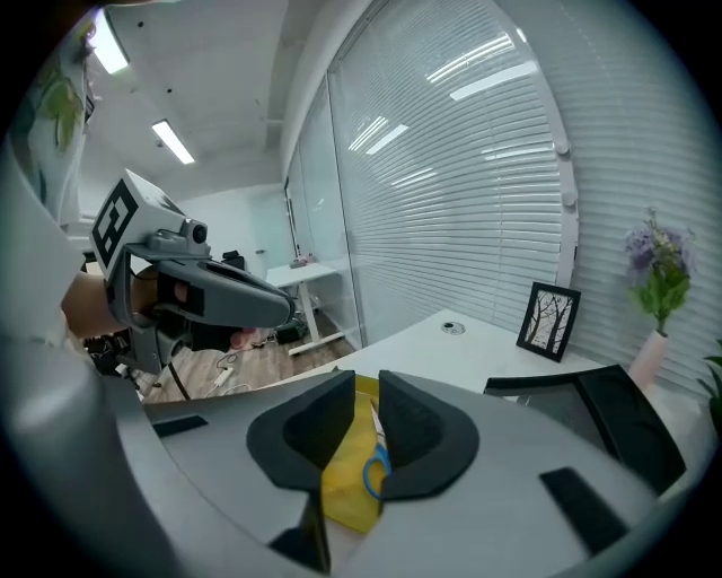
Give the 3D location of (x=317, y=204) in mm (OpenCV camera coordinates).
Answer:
(-460, -833, 1575)

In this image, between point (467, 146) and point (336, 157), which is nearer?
point (467, 146)

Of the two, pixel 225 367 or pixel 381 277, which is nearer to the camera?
pixel 381 277

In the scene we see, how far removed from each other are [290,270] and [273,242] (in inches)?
88.36

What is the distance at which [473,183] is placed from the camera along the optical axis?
0.387 meters

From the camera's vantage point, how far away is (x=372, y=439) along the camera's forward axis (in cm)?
19.5

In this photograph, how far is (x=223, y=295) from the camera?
9.5 centimetres

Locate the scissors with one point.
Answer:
(375, 474)

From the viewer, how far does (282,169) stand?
310.1 centimetres

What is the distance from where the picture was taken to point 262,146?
9.478 feet

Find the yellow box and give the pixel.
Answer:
[344, 491]

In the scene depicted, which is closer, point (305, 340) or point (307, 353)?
point (307, 353)

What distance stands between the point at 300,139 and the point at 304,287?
189.6 centimetres

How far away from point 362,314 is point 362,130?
1180 millimetres

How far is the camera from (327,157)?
1.129 meters

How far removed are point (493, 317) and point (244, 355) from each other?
2.207 meters

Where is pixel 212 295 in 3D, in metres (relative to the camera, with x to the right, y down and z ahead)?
(-0.100, 0.005, 0.091)

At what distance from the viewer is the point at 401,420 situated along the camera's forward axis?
0.083 metres

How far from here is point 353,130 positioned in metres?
0.778
